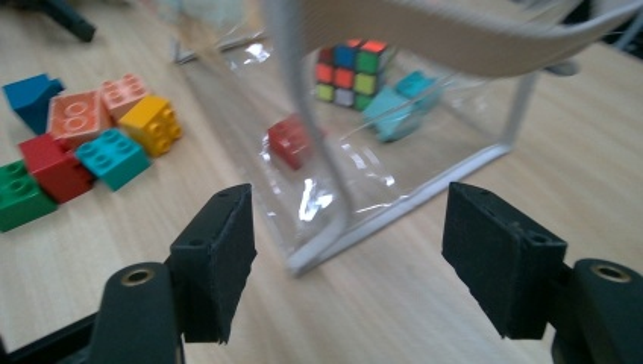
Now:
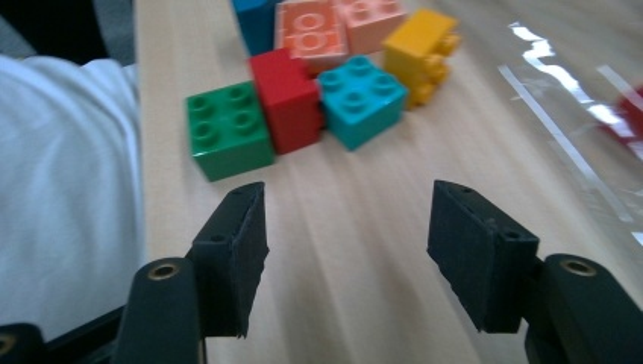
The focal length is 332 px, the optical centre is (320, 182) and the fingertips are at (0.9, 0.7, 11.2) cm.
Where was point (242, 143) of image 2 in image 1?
[19, 201]
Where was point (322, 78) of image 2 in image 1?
[80, 148]
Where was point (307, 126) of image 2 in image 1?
[75, 181]
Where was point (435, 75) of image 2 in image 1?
[158, 135]
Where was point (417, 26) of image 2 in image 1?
[141, 108]
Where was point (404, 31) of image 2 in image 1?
[132, 112]
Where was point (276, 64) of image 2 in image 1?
[40, 145]
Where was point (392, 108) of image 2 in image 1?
[133, 159]
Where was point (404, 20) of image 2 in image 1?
[136, 103]
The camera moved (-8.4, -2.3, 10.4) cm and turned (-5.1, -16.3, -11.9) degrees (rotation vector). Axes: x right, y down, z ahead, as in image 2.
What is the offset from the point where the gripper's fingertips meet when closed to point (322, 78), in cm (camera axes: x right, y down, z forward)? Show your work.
Match in image 1: (80, 148)
Lens distortion: small
With the camera's turn undone = (80, 148) rotated by (5.1, 16.3, 11.9) degrees = (212, 91)
Shift in x = 212 - 322 = -110 px
Pixels from centre = 212 - 320 = -108 px
Depth = (focal length * move right - pixels from centre * move ahead) / shift = (332 * (-8.4) - (-108) * 10.4) / (-110) = (-2788.8 - (-1123.2)) / (-110) = -1665.6 / (-110) = 15.1 cm
Right of the camera = (x - centre x) * depth / focal length = (322 - 320) * 15.1 / 332 = 0.1 cm
Down from the camera = (y - centre y) * depth / focal length = (78 - 182) * 15.1 / 332 = -4.7 cm
From the fingertips = (right, down, depth) - fingertips = (0.1, -4.7, 15.1) - (0.9, 0.7, 11.2) = (-0.8, -5.4, 3.9) cm
Would closing now pinch that exact spot? no
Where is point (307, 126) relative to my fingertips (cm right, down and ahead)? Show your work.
Match in image 1: (75, 181)
Lens distortion: small
With the camera's turn undone = (75, 181) rotated by (5.1, 16.3, 11.9) degrees = (204, 119)
Shift in x = 204 - 307 = -103 px
Pixels from centre = 204 - 320 = -116 px
Depth = (focal length * move right - pixels from centre * move ahead) / shift = (332 * (-8.4) - (-116) * 10.4) / (-103) = (-2788.8 - (-1206.4)) / (-103) = -1582.4 / (-103) = 15.4 cm
Right of the camera = (x - centre x) * depth / focal length = (307 - 320) * 15.4 / 332 = -0.6 cm
Down from the camera = (y - centre y) * depth / focal length = (126 - 182) * 15.4 / 332 = -2.6 cm
From the fingertips = (right, down, depth) - fingertips = (-0.6, -2.6, 15.4) - (0.9, 0.7, 11.2) = (-1.5, -3.3, 4.2) cm
Would closing now pinch that exact spot? no
